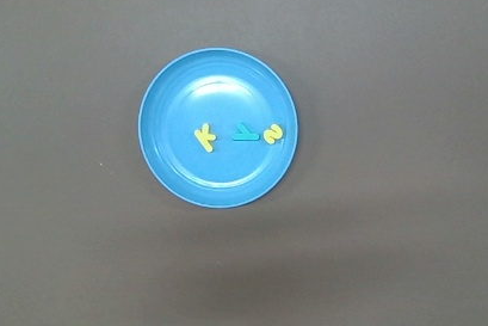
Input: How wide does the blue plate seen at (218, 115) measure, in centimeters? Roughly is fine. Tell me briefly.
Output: Width-wise, the blue plate seen at (218, 115) comes in at 20 cm.
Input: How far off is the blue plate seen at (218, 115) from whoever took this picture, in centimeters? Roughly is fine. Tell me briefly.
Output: The z-distance from the camera to the blue plate seen at (218, 115) is 59 cm.
